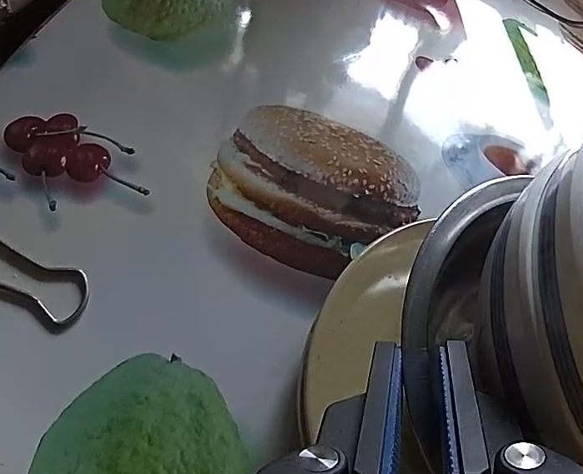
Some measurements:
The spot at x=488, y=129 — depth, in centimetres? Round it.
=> ~28 cm
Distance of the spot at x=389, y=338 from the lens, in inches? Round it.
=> ~6 in
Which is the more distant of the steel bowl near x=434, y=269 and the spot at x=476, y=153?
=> the spot at x=476, y=153
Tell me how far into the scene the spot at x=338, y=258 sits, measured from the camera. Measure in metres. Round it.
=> ~0.20 m
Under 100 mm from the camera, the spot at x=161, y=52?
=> no
